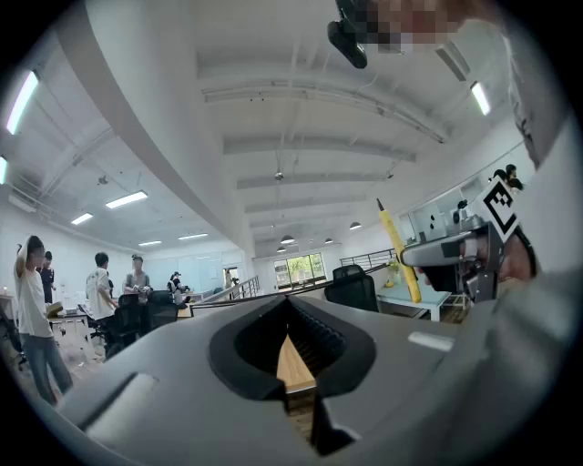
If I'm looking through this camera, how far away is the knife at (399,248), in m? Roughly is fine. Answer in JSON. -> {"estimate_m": 0.17}
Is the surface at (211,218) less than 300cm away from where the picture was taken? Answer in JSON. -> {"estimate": true}
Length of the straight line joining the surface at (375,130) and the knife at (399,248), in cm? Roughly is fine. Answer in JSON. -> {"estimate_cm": 394}
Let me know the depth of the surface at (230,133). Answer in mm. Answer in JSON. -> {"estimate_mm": 2164}
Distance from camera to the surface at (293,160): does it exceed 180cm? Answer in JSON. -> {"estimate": true}
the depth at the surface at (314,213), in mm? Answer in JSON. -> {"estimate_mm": 6622}
